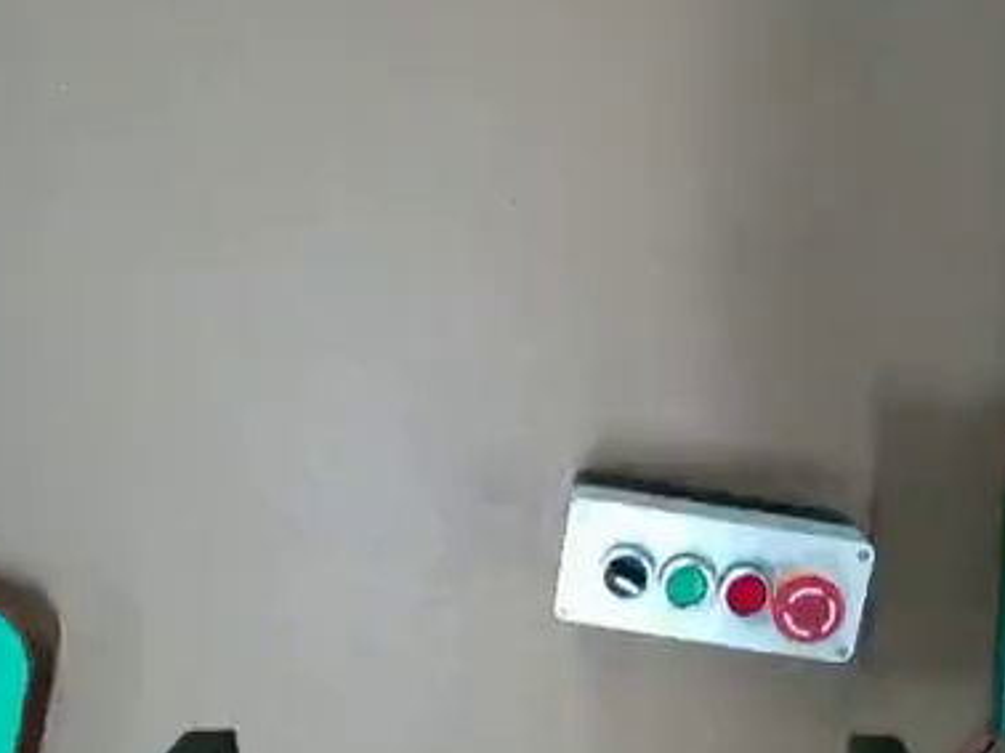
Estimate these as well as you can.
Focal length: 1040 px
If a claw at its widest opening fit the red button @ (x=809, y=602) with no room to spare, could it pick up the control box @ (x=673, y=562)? no
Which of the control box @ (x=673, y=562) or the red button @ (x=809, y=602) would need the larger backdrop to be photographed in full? the control box
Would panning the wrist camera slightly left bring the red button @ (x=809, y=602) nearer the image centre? no
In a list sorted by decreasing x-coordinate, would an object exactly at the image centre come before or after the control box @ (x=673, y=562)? after
